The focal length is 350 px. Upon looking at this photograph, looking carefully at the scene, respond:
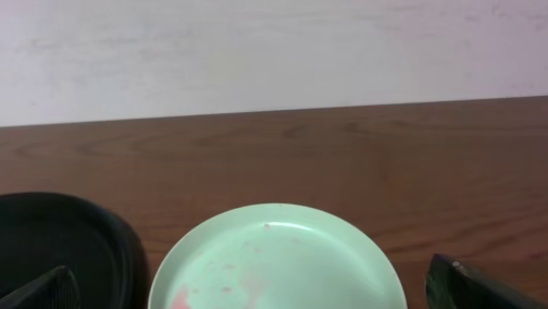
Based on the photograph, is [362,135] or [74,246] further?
[362,135]

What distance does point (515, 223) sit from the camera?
0.353 m

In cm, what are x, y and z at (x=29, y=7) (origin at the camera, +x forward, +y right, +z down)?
(52.7, -38.8, -23.5)

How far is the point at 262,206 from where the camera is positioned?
13.35 inches

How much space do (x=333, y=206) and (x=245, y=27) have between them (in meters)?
0.319

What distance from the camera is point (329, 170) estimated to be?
1.473ft

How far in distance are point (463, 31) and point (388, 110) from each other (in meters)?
0.155

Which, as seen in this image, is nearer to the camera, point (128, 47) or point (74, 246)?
point (74, 246)

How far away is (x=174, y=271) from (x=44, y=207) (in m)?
0.212

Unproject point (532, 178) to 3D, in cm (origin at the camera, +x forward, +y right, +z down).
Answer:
(41.6, 28.5, 2.7)

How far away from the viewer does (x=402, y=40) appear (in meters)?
0.564

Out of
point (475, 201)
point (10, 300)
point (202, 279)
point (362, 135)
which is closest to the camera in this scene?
point (10, 300)

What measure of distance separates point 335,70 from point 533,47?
29.5 centimetres

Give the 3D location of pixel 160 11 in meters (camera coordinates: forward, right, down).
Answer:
(0.533, -0.176, -0.221)

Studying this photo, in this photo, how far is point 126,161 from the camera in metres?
0.492

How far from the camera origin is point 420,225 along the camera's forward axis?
356 millimetres

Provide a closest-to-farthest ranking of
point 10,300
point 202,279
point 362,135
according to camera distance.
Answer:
point 10,300 < point 202,279 < point 362,135

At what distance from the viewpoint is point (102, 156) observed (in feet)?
1.669

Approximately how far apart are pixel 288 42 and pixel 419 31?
0.646 ft

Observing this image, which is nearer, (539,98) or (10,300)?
(10,300)

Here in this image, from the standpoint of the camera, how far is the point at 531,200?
0.382 meters

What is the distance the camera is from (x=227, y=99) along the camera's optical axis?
1.987ft

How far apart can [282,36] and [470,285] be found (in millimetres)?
522
